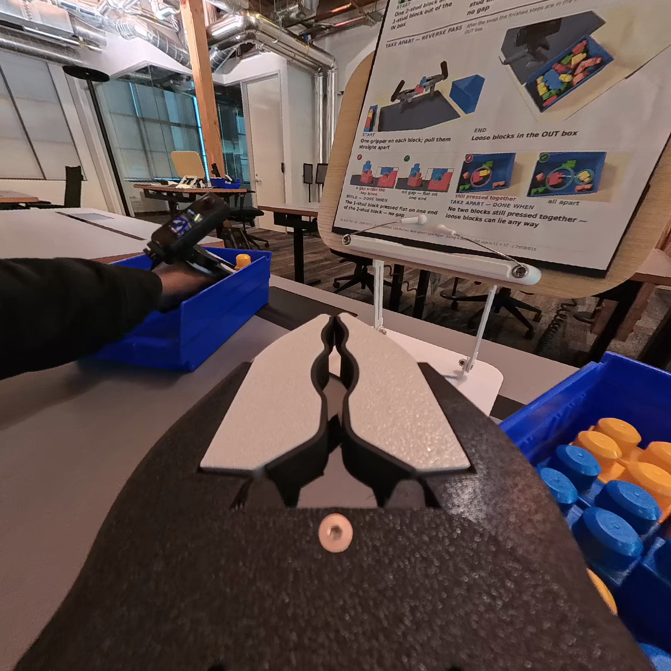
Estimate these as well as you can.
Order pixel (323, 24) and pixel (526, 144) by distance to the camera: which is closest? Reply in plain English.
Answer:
Pixel (526, 144) is closer.
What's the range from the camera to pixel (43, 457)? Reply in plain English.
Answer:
Around 257 mm.
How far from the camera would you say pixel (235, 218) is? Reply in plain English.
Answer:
The depth is 3845 mm.
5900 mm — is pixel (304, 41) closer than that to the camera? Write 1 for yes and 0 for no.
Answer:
1
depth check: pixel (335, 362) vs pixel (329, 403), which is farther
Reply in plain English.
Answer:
Pixel (335, 362) is the more distant one.
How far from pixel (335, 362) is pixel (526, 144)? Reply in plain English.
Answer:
I'd say 308 mm.
